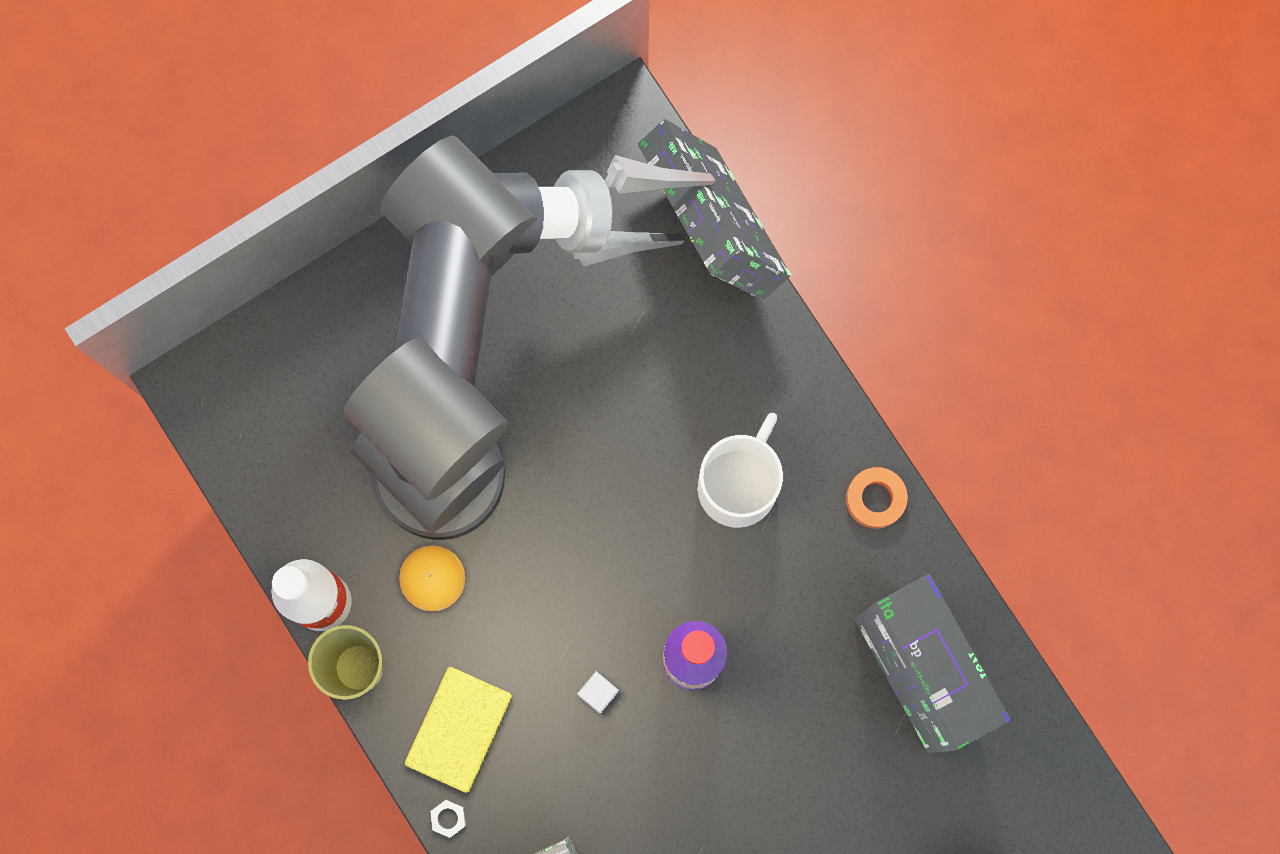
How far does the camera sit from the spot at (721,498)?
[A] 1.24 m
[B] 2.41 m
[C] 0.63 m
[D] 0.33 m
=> B
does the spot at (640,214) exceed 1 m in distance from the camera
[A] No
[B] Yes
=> B
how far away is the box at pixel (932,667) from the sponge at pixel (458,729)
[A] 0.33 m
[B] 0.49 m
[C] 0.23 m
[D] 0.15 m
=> B
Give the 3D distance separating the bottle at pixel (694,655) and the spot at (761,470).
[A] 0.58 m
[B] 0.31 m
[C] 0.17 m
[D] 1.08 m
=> B
